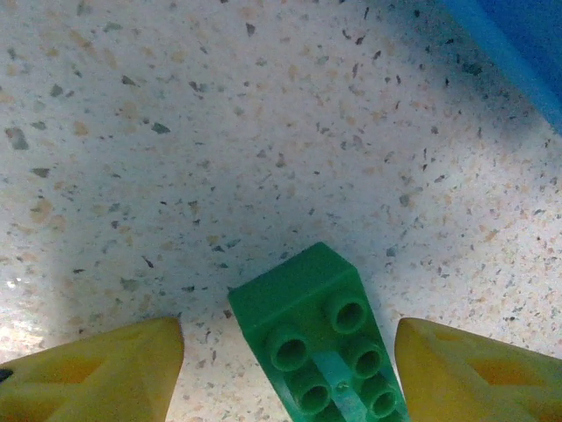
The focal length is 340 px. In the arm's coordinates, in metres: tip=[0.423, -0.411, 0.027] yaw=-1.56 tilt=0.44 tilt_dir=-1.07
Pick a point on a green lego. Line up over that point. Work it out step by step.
Green lego: at (313, 341)
Where the gripper would land: (285, 336)
Error right in the image: about 0.004 m
Error up in the image: about 0.004 m
Image right, in the arm's axes = (cos(yaw), sin(yaw)) = (cos(-1.56), sin(-1.56)) = (0.011, -1.000)
Image up, in the arm's axes = (-sin(yaw), cos(yaw)) = (1.000, 0.011)
Move = error right * image right + error up * image up = 0.004 * (0.011, -1.000) + 0.004 * (1.000, 0.011) = (0.004, -0.004) m
Target = tip + move = (0.423, -0.411) + (0.004, -0.004) = (0.427, -0.415) m
Distance to move = sqrt(0.004^2 + (-0.004)^2) = 0.006 m
Already lined up (within 0.02 m)? 0.006 < 0.02, so yes
